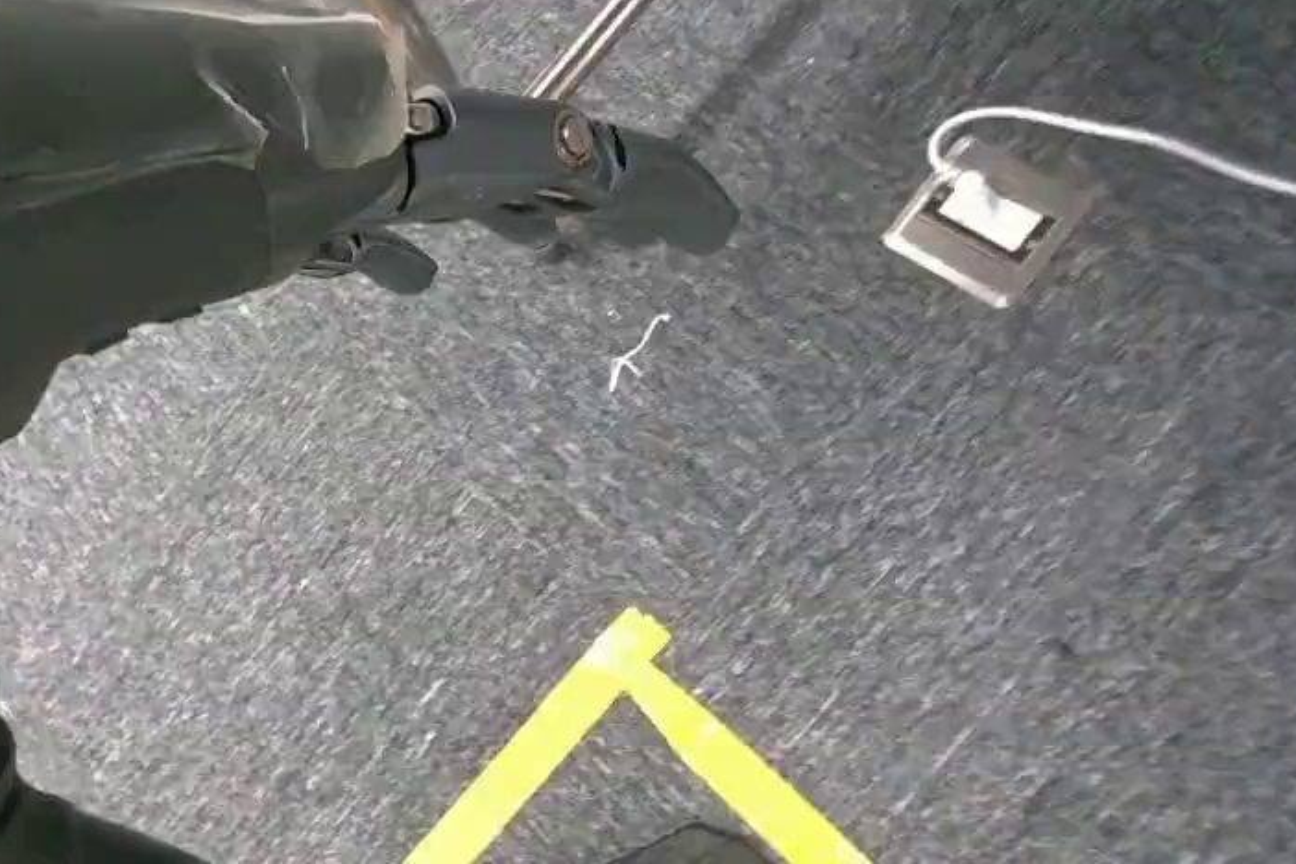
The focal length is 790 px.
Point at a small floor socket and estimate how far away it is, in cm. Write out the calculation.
Location: (981, 228)
Endpoints: (925, 183), (1051, 255)
Size in pixels = √((1051 − 925)² + (255 − 183)²) = 145 px
Real size ≈ 5.8 cm
Distance from the camera = focal length × real size / size in pixels = 790 × 5.8 / 145 = 31.6 cm
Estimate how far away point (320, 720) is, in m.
0.385
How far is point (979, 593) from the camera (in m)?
0.312
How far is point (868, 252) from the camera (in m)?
0.340
